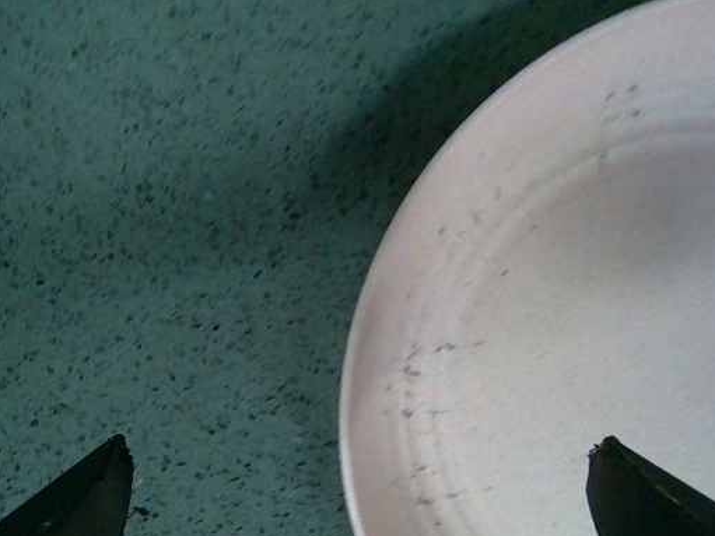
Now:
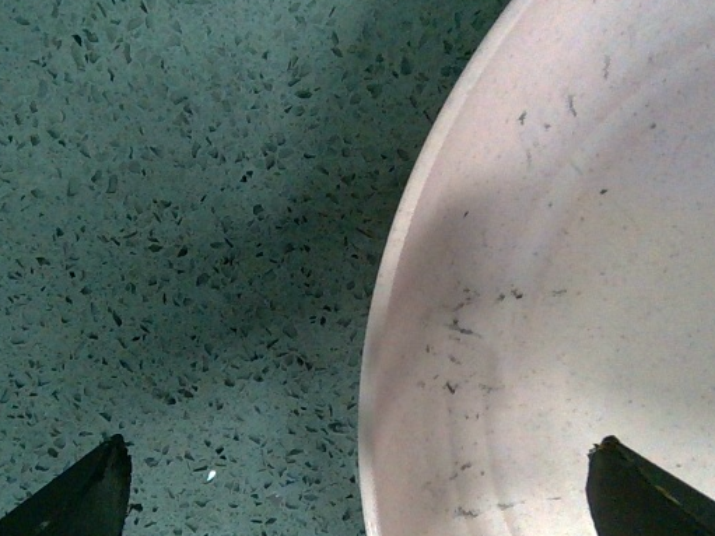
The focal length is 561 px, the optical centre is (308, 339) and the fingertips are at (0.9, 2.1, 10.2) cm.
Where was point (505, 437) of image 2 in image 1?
[449, 446]
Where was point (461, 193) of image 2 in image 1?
[403, 284]
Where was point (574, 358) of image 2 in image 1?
[492, 389]
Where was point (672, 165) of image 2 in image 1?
[549, 253]
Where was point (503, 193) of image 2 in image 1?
[434, 279]
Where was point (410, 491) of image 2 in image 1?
[382, 487]
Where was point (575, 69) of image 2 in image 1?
[477, 195]
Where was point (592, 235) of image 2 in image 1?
[499, 302]
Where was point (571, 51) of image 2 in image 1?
[471, 187]
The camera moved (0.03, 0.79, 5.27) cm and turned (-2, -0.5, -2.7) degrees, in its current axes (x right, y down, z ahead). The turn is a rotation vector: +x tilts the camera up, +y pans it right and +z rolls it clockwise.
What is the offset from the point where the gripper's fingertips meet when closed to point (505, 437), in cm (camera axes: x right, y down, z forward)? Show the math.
In image 1: (449, 446)
Lens distortion: small
With the camera's turn undone = (449, 446) rotated by (2, 0.5, 2.7) degrees = (449, 433)
Disparity in x = 449 − 505 = -56 px
Pixels from centre = 449 − 308 = 141 px
Depth = (focal length × move right − pixels from centre × move ahead) ÷ disparity = (561 × 0.03 − 141 × 5.27) ÷ (-56) = (16.83 − 743.07) ÷ (-56) = -726.24 ÷ (-56) = 13.0 cm
Right of the camera = (x − centre x) × depth ÷ focal length = (505 − 308) × 13.0 ÷ 561 = 4.6 cm
Down from the camera = (y − centre y) × depth ÷ focal length = (437 − 339) × 13.0 ÷ 561 = 2.3 cm
Offset = (right, down, depth) − fingertips = (4.6, 2.3, 13.0) − (0.9, 2.1, 10.2) = (3.7, 0.2, 2.8) cm
Between the fingers? no
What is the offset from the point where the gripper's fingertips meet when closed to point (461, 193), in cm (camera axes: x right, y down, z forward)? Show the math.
In image 1: (403, 284)
Lens distortion: small
With the camera's turn undone = (403, 284) rotated by (2, 0.5, 2.7) degrees = (411, 269)
Disparity in y = 269 − 193 = 76 px
Pixels from centre = 269 − 339 = -70 px
Depth = (focal length × move down − pixels from centre × move ahead) ÷ disparity = (561 × 0.79 − (-70) × 5.27) ÷ 76 = (443.19 − (-368.9)) ÷ 76 = 812.09 ÷ 76 = 10.7 cm
Right of the camera = (x − centre x) × depth ÷ focal length = (461 − 308) × 10.7 ÷ 561 = 2.9 cm
Down from the camera = (y − centre y) × depth ÷ focal length = (193 − 339) × 10.7 ÷ 561 = -2.8 cm
Offset = (right, down, depth) − fingertips = (2.9, -2.8, 10.7) − (0.9, 2.1, 10.2) = (2.0, -4.9, 0.5) cm
Between the fingers? no
